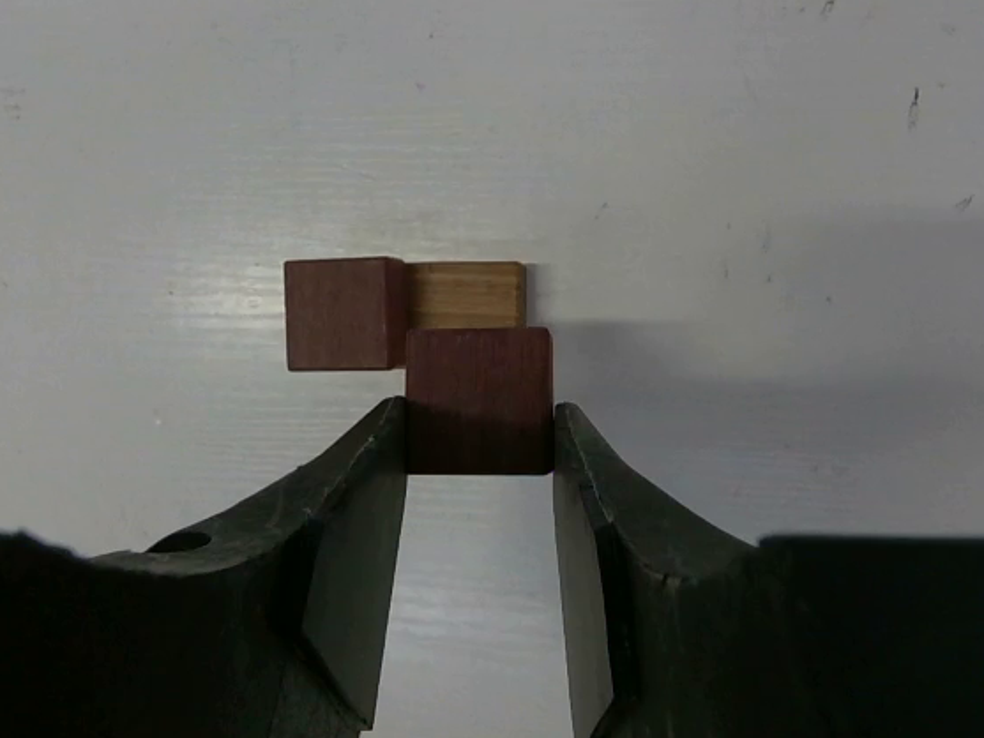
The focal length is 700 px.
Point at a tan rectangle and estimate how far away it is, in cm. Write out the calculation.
Location: (453, 295)
Edges: (408, 294), (525, 294)
Size in pixels = 525 - 408 = 117 px
Physical size ≈ 3.2 cm
Depth = focal length × physical size / size in pixels = 700 × 3.2 / 117 = 19.1 cm
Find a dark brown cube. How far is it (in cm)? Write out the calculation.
Location: (477, 384)
Edges: (479, 329), (479, 474)
Size in pixels = 474 - 329 = 145 px
Physical size ≈ 3.0 cm
Depth = focal length × physical size / size in pixels = 700 × 3.0 / 145 = 14.5 cm
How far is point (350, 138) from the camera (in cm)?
21.0
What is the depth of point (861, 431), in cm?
19.0
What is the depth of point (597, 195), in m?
0.20
